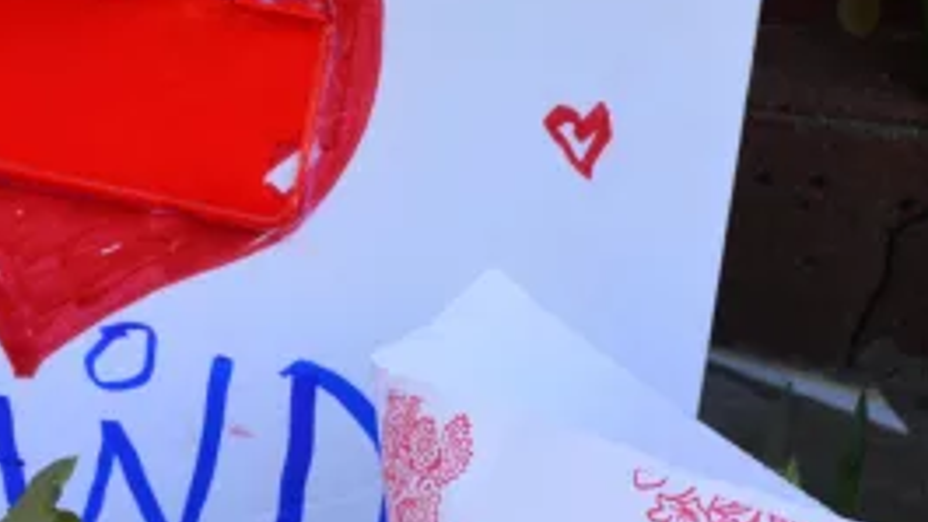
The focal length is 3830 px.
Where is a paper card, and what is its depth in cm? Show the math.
Pixel: (555, 383)
Edges: (421, 331), (800, 495)
Size in the image = sqrt((800 - 421)^2 + (495 - 331)^2) = 413 px
True size: about 11.0 cm
Distance from the camera = focal length * true size / size in the image = 3830 * 11.0 / 413 = 102.0 cm
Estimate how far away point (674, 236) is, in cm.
110.8
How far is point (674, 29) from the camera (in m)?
1.114
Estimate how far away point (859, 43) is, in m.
1.270
